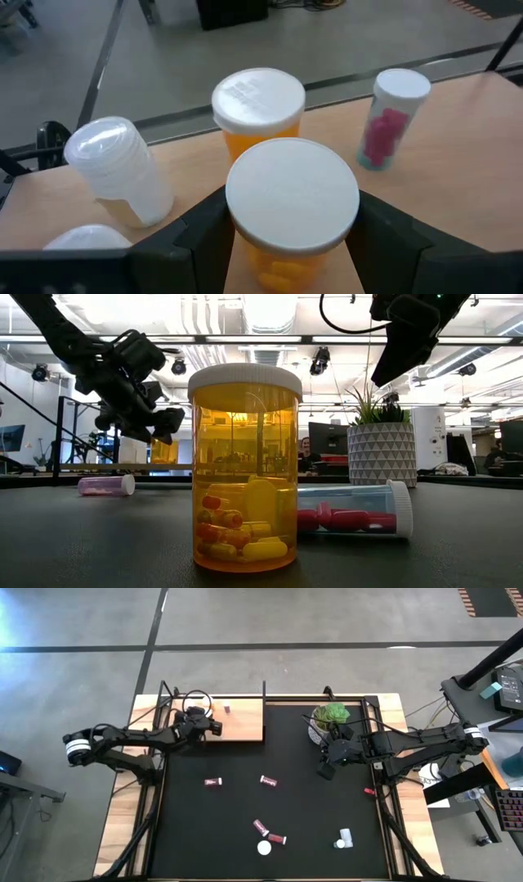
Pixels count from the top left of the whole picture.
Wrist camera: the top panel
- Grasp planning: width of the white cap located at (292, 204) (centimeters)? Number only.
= 4.4
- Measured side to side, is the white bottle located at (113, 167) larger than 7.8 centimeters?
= no
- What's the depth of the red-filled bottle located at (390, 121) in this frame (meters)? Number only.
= 0.142
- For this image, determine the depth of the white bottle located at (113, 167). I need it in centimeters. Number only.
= 12.0
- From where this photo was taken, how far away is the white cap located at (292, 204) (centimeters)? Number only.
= 8.6
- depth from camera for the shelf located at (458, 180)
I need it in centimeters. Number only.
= 16.7
